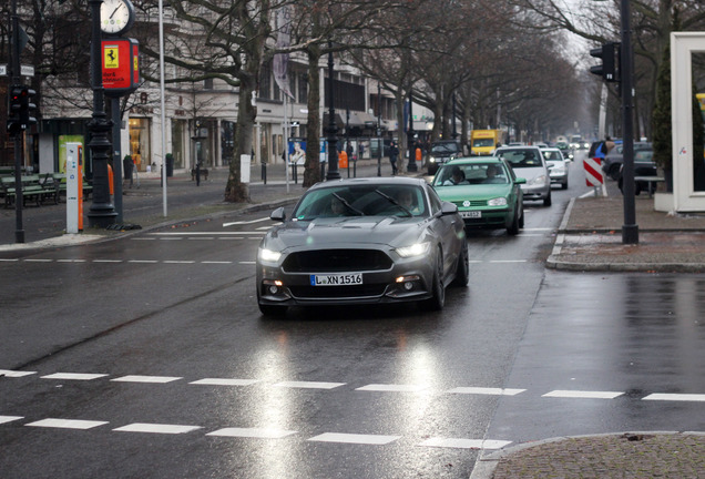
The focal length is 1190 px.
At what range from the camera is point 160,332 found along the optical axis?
11.8 meters

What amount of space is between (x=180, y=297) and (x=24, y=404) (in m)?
6.34

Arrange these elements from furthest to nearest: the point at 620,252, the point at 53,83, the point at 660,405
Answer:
the point at 53,83 > the point at 620,252 > the point at 660,405

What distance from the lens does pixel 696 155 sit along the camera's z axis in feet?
80.8

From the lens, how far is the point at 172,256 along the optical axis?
67.3 ft

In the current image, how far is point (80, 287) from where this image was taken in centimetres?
1602

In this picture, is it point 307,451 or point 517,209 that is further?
point 517,209

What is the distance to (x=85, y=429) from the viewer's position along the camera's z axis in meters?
7.39

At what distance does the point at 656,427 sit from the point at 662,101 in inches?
858

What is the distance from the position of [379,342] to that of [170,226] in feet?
60.6

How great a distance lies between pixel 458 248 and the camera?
14555 millimetres

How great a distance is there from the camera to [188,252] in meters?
21.4

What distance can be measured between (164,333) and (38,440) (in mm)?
4560

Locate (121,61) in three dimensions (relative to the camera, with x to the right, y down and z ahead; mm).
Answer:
(-5357, -4124, 27547)

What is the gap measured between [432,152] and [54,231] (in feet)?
144

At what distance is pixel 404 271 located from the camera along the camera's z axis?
475 inches

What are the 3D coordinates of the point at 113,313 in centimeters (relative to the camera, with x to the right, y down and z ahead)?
(-266, 82, 1326)

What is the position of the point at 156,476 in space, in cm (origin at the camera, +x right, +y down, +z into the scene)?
(-102, 124, 621)

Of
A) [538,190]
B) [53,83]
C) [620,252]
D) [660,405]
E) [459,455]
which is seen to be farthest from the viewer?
[53,83]

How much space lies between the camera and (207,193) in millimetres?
47531

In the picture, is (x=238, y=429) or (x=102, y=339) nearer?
(x=238, y=429)

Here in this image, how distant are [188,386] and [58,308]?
17.9 ft

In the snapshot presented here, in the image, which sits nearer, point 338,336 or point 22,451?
point 22,451
